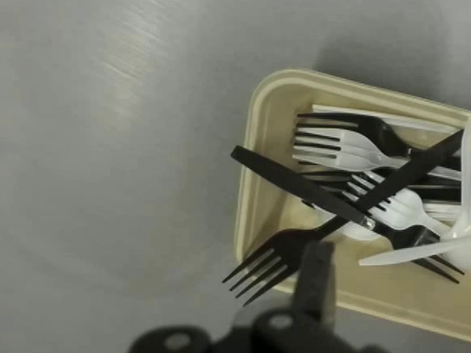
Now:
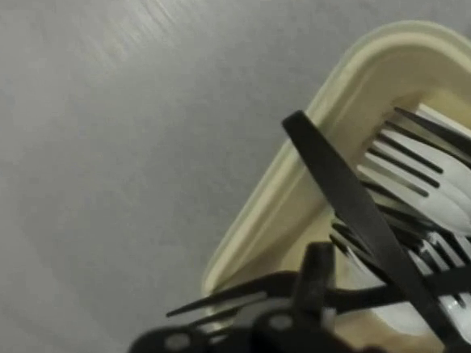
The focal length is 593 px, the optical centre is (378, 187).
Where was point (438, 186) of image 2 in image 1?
[340, 149]
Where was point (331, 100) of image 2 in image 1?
[254, 132]
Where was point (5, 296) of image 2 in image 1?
[129, 320]
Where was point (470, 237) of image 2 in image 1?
[373, 170]
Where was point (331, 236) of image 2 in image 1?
[300, 200]
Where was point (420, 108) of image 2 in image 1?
[314, 107]
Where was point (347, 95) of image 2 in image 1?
[263, 123]
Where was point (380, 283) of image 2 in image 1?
[333, 215]
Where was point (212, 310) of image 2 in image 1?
[247, 270]
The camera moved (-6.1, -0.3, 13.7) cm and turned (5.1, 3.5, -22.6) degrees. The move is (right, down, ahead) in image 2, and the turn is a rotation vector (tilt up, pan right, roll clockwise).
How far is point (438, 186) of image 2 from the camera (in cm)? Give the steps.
Same point in image 1: (340, 149)
Lens distortion: small
With the camera's turn undone = (340, 149) rotated by (-5.1, -3.5, 22.6) degrees = (312, 182)
Shift in x = 312 - 438 = -126 px
Pixels from centre = 312 - 378 = -66 px
Depth = (focal length * move right - pixels from centre * move ahead) / shift = (593 * (-6.1) - (-66) * 13.7) / (-126) = (-3617.3 - (-904.2)) / (-126) = -2713.1 / (-126) = 21.5 cm
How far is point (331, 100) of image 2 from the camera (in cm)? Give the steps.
Same point in image 1: (254, 132)
Lens distortion: small
With the camera's turn undone = (254, 132) rotated by (-5.1, -3.5, 22.6) degrees = (238, 133)
Shift in x = 238 - 331 = -93 px
Pixels from centre = 238 - 378 = -140 px
Depth = (focal length * move right - pixels from centre * move ahead) / shift = (593 * (-6.1) - (-140) * 13.7) / (-93) = (-3617.3 - (-1918)) / (-93) = -1699.3 / (-93) = 18.3 cm
